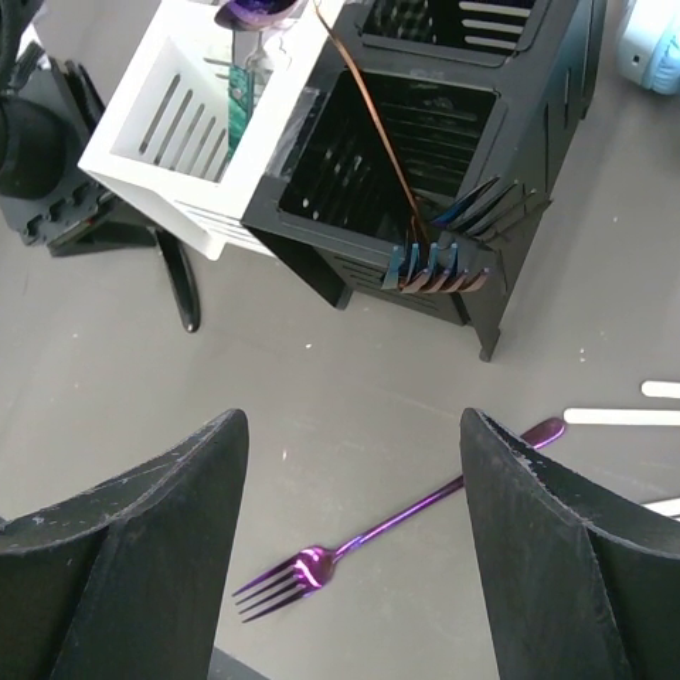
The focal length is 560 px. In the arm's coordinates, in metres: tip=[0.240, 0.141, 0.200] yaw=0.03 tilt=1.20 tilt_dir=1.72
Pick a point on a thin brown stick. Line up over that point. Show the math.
Thin brown stick: pixel (336, 41)
Where the gripper would land: (449, 474)
Error right in the picture ≈ -0.023 m
Error up in the picture ≈ 0.174 m
Picture right, in the arm's axes = (cos(yaw), sin(yaw)) = (cos(0.03), sin(0.03)) = (1.000, 0.030)
Picture up, in the arm's axes = (-sin(yaw), cos(yaw)) = (-0.030, 1.000)
Move = error right × picture right + error up × picture up = -0.023 × (1.000, 0.030) + 0.174 × (-0.030, 1.000) = (-0.028, 0.173) m
New position = tip + move = (0.240, 0.141) + (-0.028, 0.173) = (0.212, 0.314) m
Distance to move = √((-0.028)² + 0.173²) = 0.175 m
Lined up before the move (within 0.02 m)? 0.175 ≥ 0.02, so no
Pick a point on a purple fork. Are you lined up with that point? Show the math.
Purple fork: pixel (305, 573)
Where the gripper would land: (449, 474)
Error right in the picture ≈ -0.087 m
Error up in the picture ≈ -0.056 m
Picture right, in the arm's axes = (cos(yaw), sin(yaw)) = (cos(0.03), sin(0.03)) = (1.000, 0.030)
Picture up, in the arm's axes = (-sin(yaw), cos(yaw)) = (-0.030, 1.000)
Move = error right × picture right + error up × picture up = -0.087 × (1.000, 0.030) + (-0.056) × (-0.030, 1.000) = (-0.085, -0.059) m
New position = tip + move = (0.240, 0.141) + (-0.085, -0.059) = (0.155, 0.082) m
Distance to move = √((-0.085)² + (-0.059)²) = 0.103 m
Lined up (within 0.02 m)? 0.103 ≥ 0.02, so no
